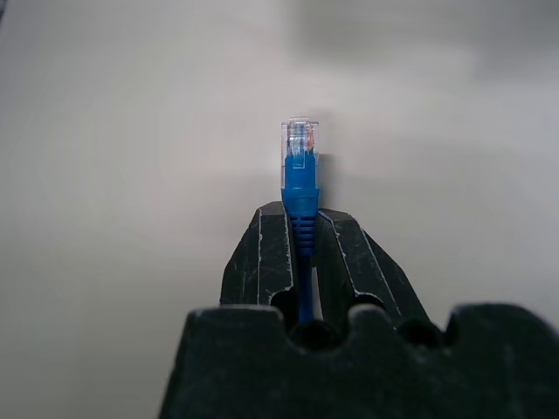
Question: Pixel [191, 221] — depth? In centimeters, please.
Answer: 10.7 cm

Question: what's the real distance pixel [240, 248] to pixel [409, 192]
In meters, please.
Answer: 0.056 m

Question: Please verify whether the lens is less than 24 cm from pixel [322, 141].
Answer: yes

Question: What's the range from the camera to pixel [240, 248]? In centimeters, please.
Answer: 8.7 cm

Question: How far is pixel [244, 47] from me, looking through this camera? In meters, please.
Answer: 0.126 m

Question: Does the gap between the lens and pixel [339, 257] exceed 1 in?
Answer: yes

